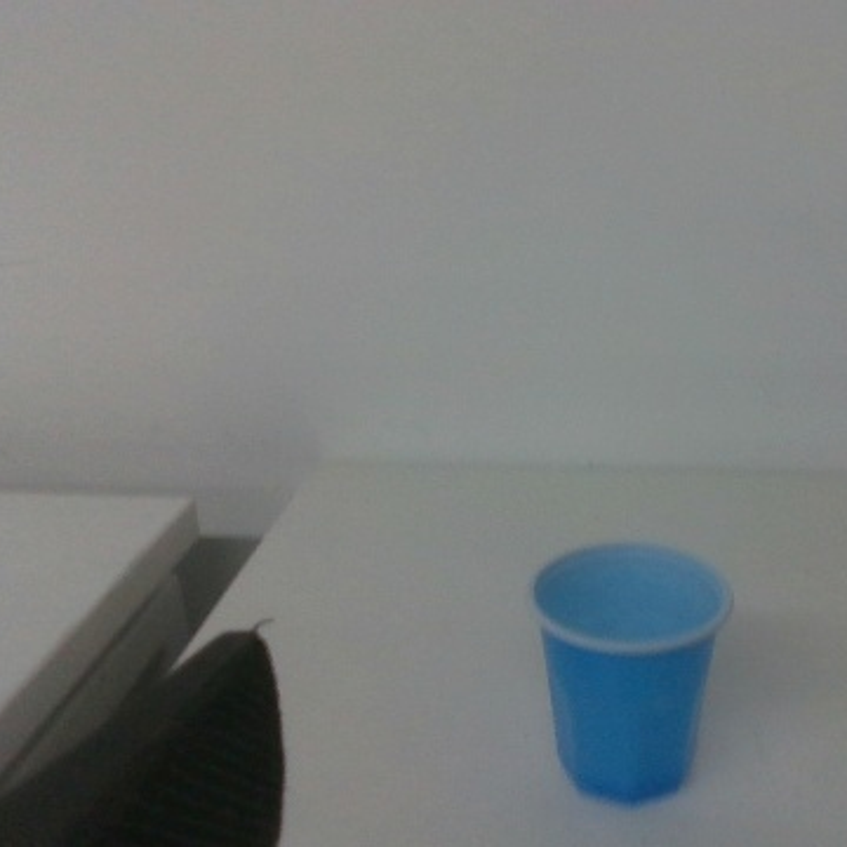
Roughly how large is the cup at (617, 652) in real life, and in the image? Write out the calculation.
Physical size: about 9.3 cm
Edges: (583, 793), (644, 544)
Size in the image = sqrt((644 - 583)^2 + (793 - 544)^2) = 256 px
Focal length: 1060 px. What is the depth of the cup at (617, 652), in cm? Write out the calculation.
Distance = focal length * physical size / size in the image = 1060 * 9.3 / 256 = 38.5 cm
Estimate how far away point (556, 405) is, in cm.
63.9
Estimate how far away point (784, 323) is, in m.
0.610
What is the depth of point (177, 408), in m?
0.659
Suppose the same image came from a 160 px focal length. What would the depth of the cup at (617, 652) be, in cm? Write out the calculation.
Distance = focal length * physical size / size in the image = 160 * 9.3 / 256 = 5.8 cm
